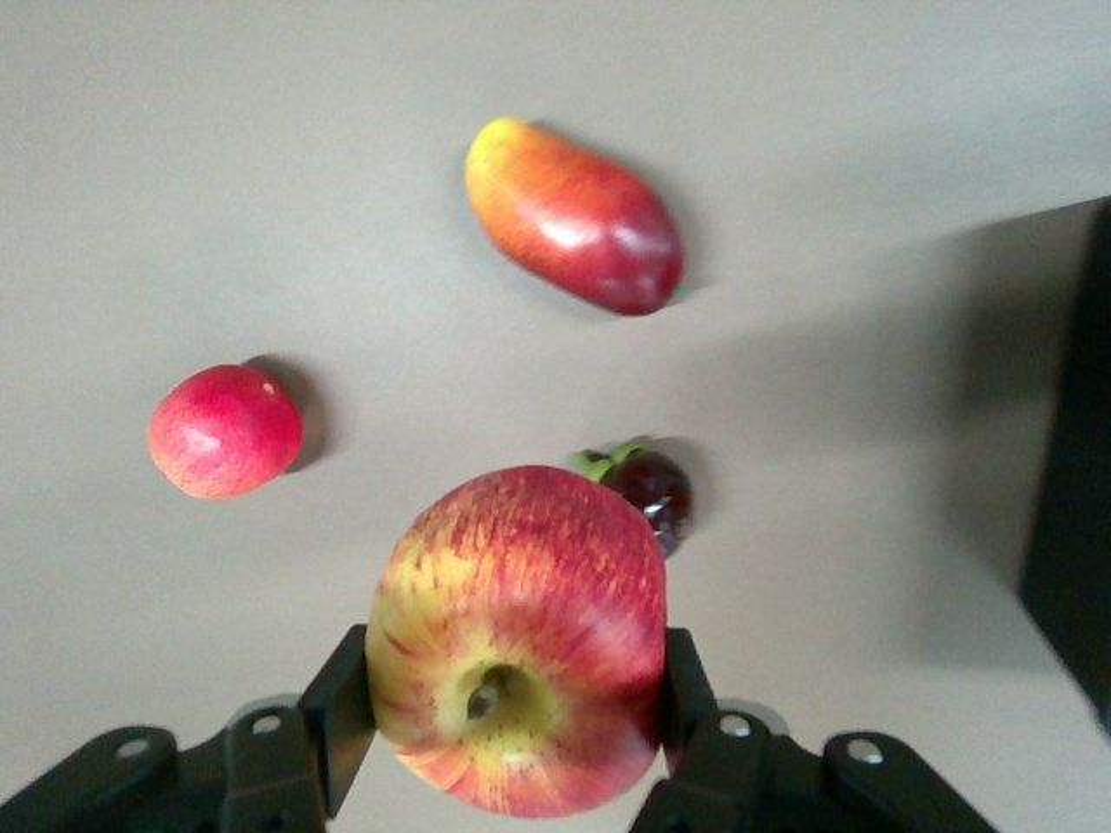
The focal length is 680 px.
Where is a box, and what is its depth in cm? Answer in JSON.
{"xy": [1071, 523], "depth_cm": 32.7}
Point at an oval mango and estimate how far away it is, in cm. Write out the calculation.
Position in the image: (573, 214)
Edge pixels: (466, 161), (682, 275)
Apparent span = √((682 - 466)² + (275 - 161)²) = 244 px
True span ≈ 11.7 cm
Depth = focal length · true span / apparent span = 680 · 11.7 / 244 = 32.6 cm
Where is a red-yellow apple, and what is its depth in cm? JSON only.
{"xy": [518, 639], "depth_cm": 13.0}
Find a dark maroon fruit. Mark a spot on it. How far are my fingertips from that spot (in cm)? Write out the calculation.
Where the fingertips would meet: pixel (518, 678), depth ≈ 16.4 cm
Dark maroon fruit: pixel (658, 490), depth ≈ 34.7 cm
Forward = object depth - fingertip depth = 34.7 - 16.4 = 18.3 cm
Right of the fingertips ≈ 6.1 cm
Down from the fingertips ≈ -2.8 cm
Straight-line distance = √(forward² + right² + down²) = √(18.3² + 6.1² + (-2.8)²) = 19.5 cm
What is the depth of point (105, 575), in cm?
48.3
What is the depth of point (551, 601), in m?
0.130
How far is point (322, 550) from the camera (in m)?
0.446
